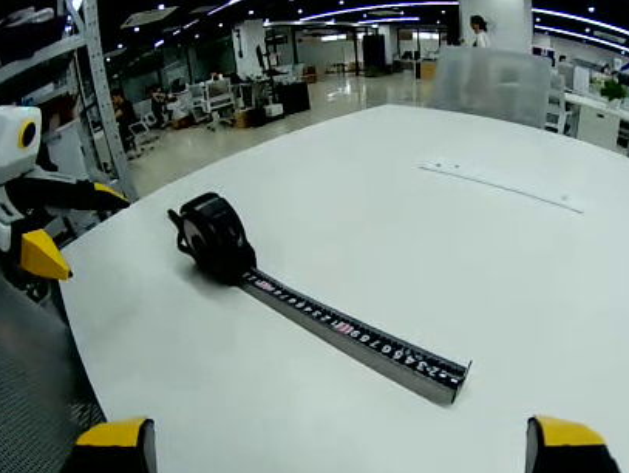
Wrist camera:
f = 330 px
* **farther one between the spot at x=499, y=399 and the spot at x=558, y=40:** spot at x=558, y=40
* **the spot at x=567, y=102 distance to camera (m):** 2.17
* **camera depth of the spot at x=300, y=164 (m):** 0.63
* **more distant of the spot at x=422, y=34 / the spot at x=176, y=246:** spot at x=422, y=34
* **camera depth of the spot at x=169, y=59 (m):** 5.28
